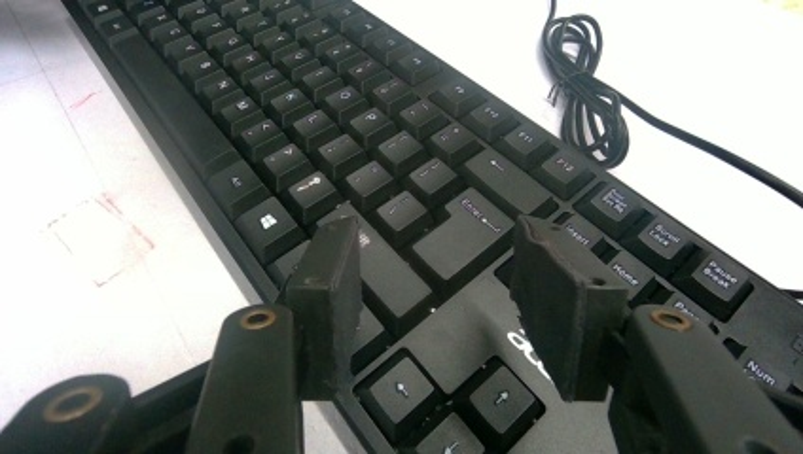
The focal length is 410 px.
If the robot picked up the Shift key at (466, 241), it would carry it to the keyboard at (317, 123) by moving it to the left in the frame.
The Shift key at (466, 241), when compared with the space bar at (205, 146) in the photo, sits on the right.
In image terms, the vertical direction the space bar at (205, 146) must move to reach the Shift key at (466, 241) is down.
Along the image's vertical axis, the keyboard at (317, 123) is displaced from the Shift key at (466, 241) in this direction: up.
